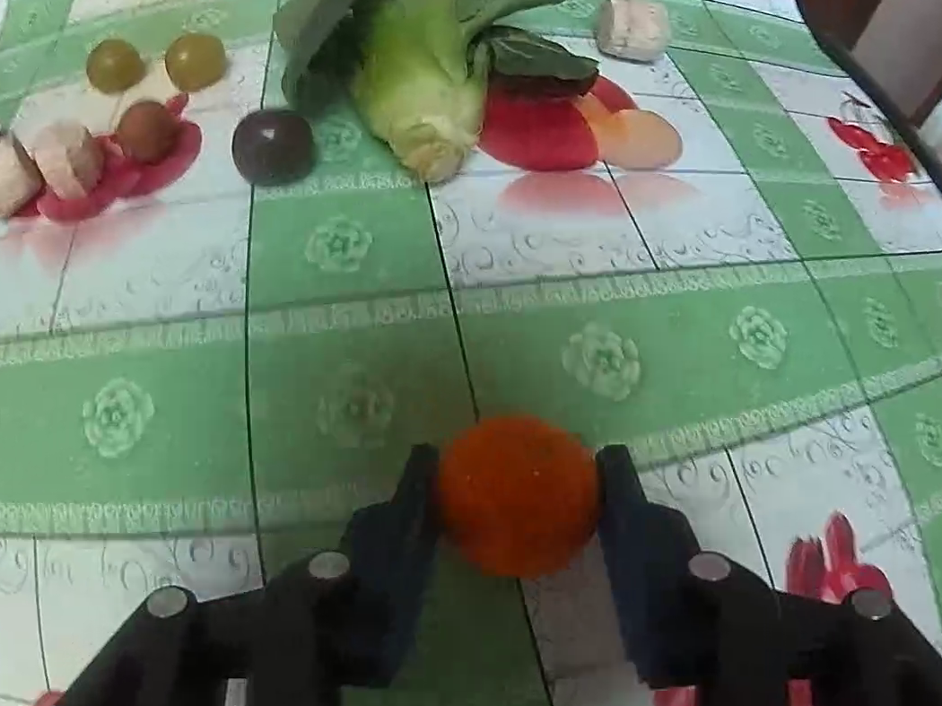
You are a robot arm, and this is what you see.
Does a push to the left in the image carry the beige chunk seen at column 633, row 29 away from or toward the dark plum seen at column 272, row 145?
Answer:
toward
Which would be the incorrect pick if the instruction was 'take the one on the left in this view', the dark plum seen at column 272, row 145 or the bok choy seen at column 417, row 31?
Answer:
the bok choy
If tape were laid horizontally from the left edge of the picture, which would it reach using less tape, the brown fruit seen at column 148, row 129 or the orange tangerine seen at column 517, row 493?
Answer:
the brown fruit
Is pulling the brown fruit seen at column 148, row 129 to the right in the photo a way to move it away from the orange tangerine seen at column 517, row 493?
Answer:
no
Dragging a cursor across the photo from the left edge to the right edge, which would it pass first, the bok choy seen at column 417, row 31 or the beige chunk seen at column 633, row 29?
Answer:
the bok choy
